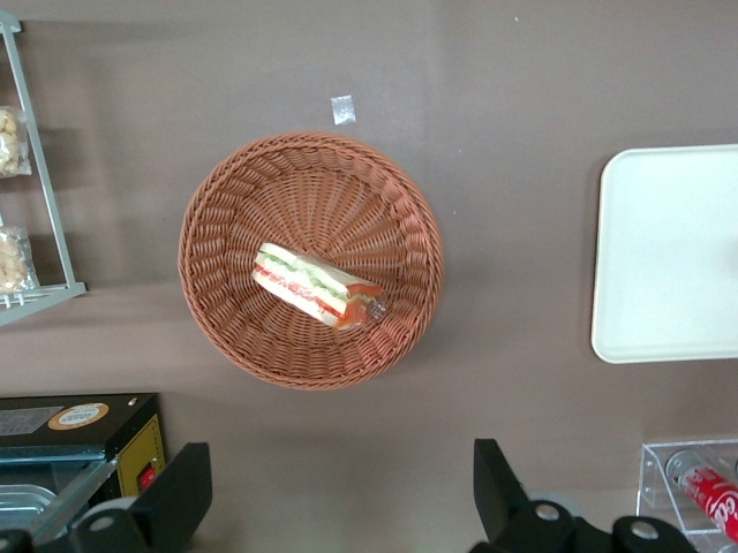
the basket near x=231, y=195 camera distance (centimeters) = 51
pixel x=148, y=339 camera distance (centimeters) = 58
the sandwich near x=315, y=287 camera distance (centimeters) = 46
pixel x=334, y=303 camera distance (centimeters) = 44
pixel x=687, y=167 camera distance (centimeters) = 52
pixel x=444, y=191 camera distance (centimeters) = 53
